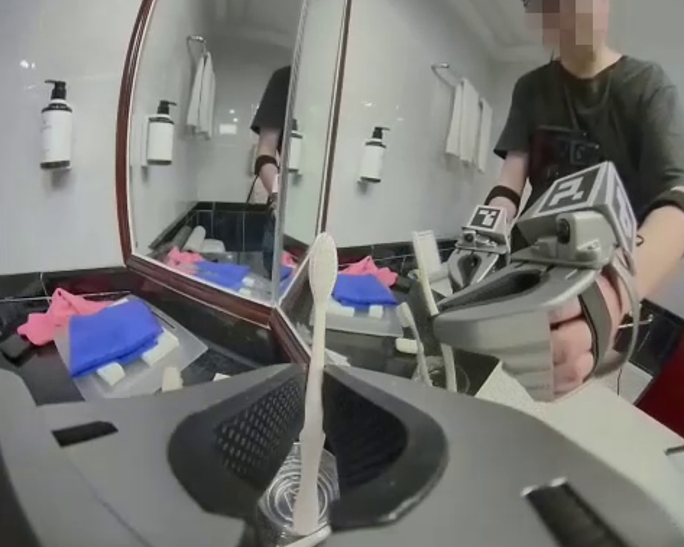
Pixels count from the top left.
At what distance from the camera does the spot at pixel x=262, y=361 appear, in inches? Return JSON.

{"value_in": 13.5}

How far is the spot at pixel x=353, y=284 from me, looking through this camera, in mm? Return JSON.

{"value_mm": 555}

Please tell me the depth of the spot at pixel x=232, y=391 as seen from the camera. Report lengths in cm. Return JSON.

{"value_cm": 6.6}

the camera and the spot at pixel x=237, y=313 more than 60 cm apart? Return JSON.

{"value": false}

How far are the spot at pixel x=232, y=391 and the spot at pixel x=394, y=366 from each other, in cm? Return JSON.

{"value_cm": 38.0}

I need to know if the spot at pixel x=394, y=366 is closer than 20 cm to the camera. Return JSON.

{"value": false}

